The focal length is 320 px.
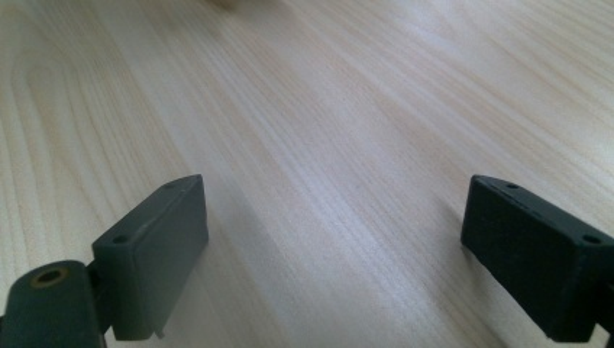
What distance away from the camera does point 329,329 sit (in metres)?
0.090

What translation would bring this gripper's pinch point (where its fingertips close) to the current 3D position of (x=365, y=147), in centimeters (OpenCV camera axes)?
(1.4, -1.7, 0.7)

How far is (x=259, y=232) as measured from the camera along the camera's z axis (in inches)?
4.09

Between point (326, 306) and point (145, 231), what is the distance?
0.184ft

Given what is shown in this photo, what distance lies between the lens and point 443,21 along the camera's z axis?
0.508 feet

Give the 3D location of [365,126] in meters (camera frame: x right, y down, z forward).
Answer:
(0.023, -0.018, 0.124)

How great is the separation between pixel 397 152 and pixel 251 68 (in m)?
0.074

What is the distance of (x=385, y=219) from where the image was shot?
106 mm

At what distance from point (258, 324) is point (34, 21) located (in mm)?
183

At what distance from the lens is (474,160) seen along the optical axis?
0.117 metres

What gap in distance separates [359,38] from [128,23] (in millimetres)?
114

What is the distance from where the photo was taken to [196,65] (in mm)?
140

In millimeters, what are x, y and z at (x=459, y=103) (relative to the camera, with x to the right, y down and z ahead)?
(63, -29, 130)

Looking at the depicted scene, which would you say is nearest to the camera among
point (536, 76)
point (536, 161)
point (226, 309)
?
point (226, 309)

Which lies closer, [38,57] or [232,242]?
[232,242]

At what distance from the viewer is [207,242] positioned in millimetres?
102

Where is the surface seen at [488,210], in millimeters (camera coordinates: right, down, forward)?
(45, 9, 78)

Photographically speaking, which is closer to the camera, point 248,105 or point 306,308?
point 306,308

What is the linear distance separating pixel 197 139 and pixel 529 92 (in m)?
0.139

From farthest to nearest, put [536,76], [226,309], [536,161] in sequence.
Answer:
[536,76], [536,161], [226,309]

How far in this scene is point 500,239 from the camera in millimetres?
75

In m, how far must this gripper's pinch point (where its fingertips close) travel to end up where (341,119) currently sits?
0.032

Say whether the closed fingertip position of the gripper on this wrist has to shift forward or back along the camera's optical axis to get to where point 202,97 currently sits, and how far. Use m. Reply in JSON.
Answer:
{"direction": "forward", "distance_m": 0.019}

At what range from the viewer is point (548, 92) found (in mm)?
133

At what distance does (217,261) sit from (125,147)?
0.060 m

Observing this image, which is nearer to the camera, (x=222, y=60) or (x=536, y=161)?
(x=536, y=161)

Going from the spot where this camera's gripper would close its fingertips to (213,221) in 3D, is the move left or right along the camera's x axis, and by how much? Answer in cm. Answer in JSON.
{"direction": "left", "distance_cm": 4.0}
